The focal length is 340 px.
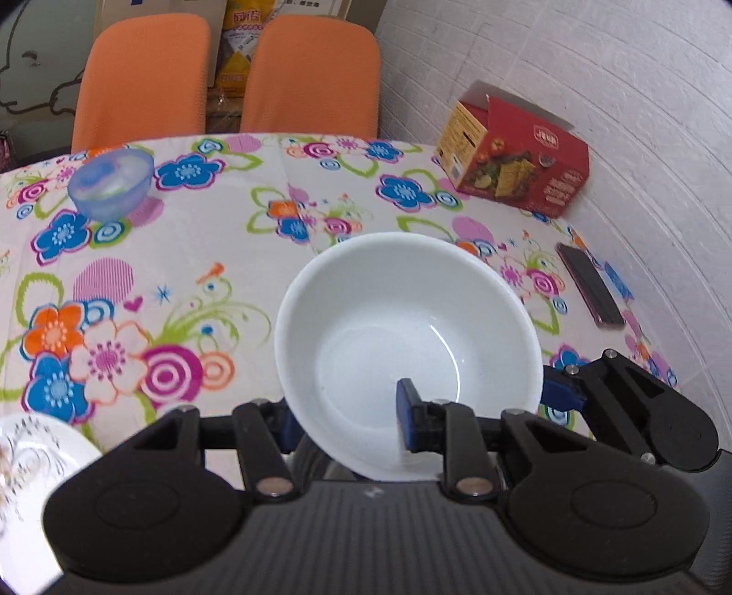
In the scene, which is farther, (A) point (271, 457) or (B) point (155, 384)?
(B) point (155, 384)

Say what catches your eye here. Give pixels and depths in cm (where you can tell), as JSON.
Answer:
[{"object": "dark phone", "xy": [590, 284], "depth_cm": 43.5}, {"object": "floral tablecloth", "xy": [206, 256], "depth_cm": 27.4}, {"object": "white bowl", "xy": [407, 339], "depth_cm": 16.0}, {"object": "translucent blue bowl", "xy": [111, 183], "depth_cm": 28.7}, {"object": "red food box", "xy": [513, 160], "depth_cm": 44.1}, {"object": "white patterned plate", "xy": [32, 462]}]

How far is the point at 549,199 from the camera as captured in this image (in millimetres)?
506

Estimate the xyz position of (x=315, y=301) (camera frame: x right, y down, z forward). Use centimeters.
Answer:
(-2.5, -0.1, 13.6)

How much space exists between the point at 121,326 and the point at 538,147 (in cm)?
54.8

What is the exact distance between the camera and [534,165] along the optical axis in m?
0.450

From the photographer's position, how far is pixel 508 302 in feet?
0.453

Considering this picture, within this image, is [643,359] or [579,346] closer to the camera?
[579,346]

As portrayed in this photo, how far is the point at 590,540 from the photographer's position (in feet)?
0.128

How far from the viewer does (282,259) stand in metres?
0.299

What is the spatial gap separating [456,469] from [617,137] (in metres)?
0.615

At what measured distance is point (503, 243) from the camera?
433mm

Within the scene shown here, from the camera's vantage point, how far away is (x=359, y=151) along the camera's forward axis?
47.0cm

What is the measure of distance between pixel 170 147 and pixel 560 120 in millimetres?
615

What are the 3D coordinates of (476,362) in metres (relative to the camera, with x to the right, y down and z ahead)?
(0.045, 0.027, 0.149)

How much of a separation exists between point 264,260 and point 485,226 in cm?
30.0

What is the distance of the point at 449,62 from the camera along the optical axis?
2.426ft

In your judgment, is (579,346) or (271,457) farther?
(579,346)
